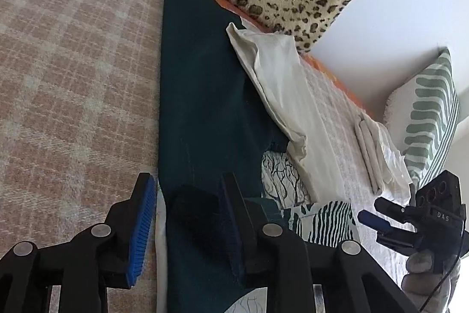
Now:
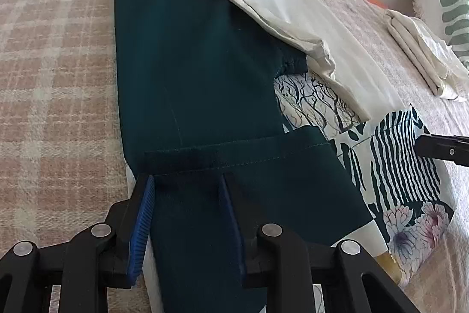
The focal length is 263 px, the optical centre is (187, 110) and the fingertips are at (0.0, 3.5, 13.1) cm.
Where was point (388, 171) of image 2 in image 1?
[320, 242]
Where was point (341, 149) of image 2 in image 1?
[293, 217]
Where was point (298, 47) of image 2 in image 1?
[286, 134]
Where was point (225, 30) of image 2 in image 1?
[238, 100]
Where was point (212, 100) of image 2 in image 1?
[220, 157]
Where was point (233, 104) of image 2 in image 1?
[233, 165]
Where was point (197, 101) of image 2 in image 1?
[211, 155]
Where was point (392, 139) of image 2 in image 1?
[329, 220]
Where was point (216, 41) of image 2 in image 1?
[231, 109]
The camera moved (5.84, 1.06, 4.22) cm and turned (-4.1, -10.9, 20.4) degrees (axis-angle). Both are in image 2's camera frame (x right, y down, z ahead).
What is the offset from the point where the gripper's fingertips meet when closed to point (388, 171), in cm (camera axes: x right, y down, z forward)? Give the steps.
In image 1: (320, 242)
Lens distortion: significant, but it mostly cancels in the depth
Corrected for the turn = (320, 242) rotated by (4.1, 10.9, -20.4) degrees = (426, 167)
Shift in x = 426 - 388 = 38 px
Pixels from centre = 426 - 187 = 239 px
Depth = (focal length × move right - pixels from centre × move ahead) / shift = (263 × 5.84 - 239 × 4.22) / 38 = (1535.92 - 1008.58) / 38 = 527.34 / 38 = 13.9 cm
Right of the camera ≈ 13.9 cm
Down from the camera ≈ 4.2 cm
From the fingertips = (right, down, depth) - fingertips = (13.9, 4.2, 13.9) - (0.0, 3.5, 13.1) = (13.9, 0.7, 0.8) cm
Is that point where the fingertips would close? no
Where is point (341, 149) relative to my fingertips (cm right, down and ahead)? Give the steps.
In image 1: (293, 217)
Lens distortion: too large to triangulate
Depth ≈ 14.4 cm
Right of the camera ≈ 9.7 cm
Down from the camera ≈ 2.4 cm
From the fingertips = (right, down, depth) - fingertips = (9.7, 2.4, 14.4) - (0.0, 3.5, 13.1) = (9.7, -1.1, 1.3) cm
Is that point where the fingertips would close? no
